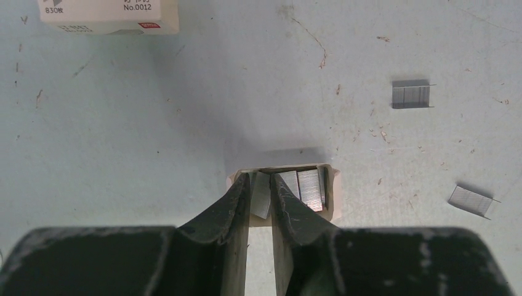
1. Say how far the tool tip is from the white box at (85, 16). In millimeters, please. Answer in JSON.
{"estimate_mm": 114}
